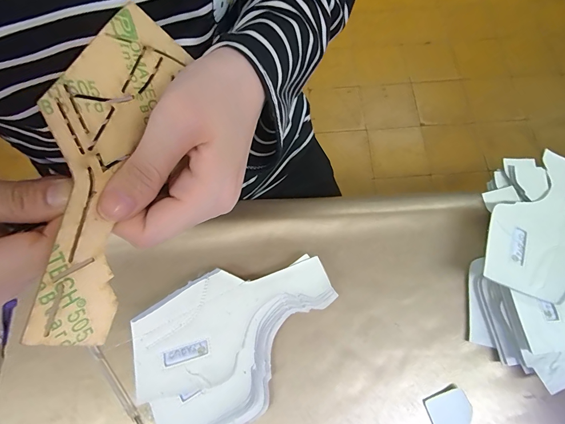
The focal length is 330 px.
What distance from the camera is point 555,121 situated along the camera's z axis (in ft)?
3.431

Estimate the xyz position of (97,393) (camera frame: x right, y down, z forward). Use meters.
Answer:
(-0.154, 0.153, 0.290)

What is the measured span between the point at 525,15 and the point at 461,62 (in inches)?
15.63

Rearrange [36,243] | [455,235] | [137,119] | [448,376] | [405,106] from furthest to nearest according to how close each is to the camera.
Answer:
[405,106], [455,235], [448,376], [137,119], [36,243]

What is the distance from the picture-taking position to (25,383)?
297mm

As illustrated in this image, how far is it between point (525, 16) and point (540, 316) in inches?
61.32

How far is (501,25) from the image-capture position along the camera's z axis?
4.158 ft

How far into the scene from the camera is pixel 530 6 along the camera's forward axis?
1.294 metres

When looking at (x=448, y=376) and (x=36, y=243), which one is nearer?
(x=36, y=243)

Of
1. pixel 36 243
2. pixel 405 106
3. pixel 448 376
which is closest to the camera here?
pixel 36 243

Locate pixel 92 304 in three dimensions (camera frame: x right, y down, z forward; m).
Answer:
(-0.083, 0.041, 0.152)

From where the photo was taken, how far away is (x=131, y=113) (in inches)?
6.67

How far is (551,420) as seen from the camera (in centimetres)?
25.1

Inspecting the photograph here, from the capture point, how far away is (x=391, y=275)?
0.309 m

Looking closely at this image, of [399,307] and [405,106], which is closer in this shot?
[399,307]

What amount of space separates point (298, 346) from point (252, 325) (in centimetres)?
4.7

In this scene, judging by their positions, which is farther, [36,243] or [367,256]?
[367,256]

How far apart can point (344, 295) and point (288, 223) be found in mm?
88

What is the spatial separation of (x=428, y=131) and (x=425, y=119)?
48mm

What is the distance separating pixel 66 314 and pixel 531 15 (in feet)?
5.867

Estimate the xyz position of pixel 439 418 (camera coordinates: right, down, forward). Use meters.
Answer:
(0.126, 0.166, 0.258)

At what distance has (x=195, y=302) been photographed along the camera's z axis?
0.290 metres

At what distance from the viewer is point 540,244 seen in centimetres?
27.3
